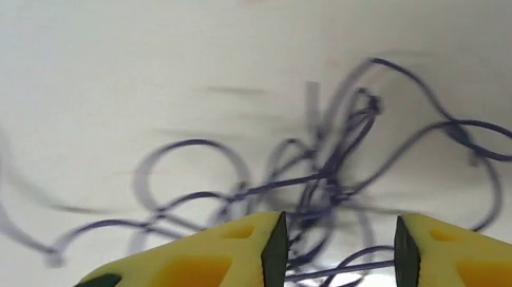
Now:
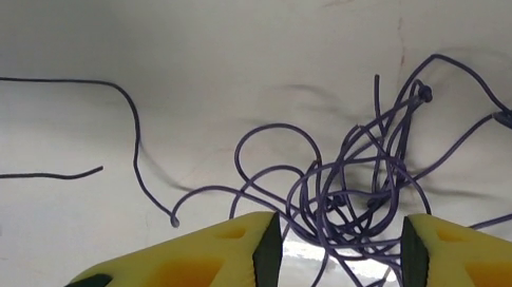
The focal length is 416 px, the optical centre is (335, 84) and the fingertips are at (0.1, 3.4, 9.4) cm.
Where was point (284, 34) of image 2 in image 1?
[196, 36]
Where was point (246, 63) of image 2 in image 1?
[151, 70]
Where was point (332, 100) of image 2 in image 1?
[255, 111]
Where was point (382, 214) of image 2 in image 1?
[316, 237]
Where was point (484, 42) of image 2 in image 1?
[418, 45]
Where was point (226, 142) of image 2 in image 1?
[128, 164]
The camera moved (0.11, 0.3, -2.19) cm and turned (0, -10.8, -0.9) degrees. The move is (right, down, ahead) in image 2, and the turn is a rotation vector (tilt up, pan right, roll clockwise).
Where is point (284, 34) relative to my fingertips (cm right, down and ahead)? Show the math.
In image 1: (196, 36)
Lens distortion: small
Without the rotation = (196, 36) rotated by (0, 10.8, 0.9) degrees = (280, 37)
Parallax in x = 280 − 284 = -4 px, too small to triangulate
Depth ≈ 19.7 cm
Right of the camera = (x − centre x) × depth / focal length = (284 − 335) × 19.7 / 416 = -2.4 cm
Down from the camera = (y − centre y) × depth / focal length = (34 − 84) × 19.7 / 416 = -2.4 cm
Offset = (right, down, depth) − fingertips = (-2.4, -2.4, 19.7) − (0.1, 3.4, 9.4) = (-2.5, -5.8, 10.3) cm
Between the fingers? no
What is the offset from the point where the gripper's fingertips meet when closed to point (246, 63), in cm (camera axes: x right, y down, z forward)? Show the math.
In image 1: (151, 70)
Lens distortion: small
Without the rotation = (151, 70) rotated by (0, 10.8, 0.9) degrees = (239, 69)
Parallax in x = 239 − 246 = -7 px, too small to triangulate
Depth ≈ 20.4 cm
Right of the camera = (x − centre x) × depth / focal length = (246 − 335) × 20.4 / 416 = -4.4 cm
Down from the camera = (y − centre y) × depth / focal length = (63 − 84) × 20.4 / 416 = -1.0 cm
Offset = (right, down, depth) − fingertips = (-4.4, -1.0, 20.4) − (0.1, 3.4, 9.4) = (-4.5, -4.4, 11.0) cm
Between the fingers? no
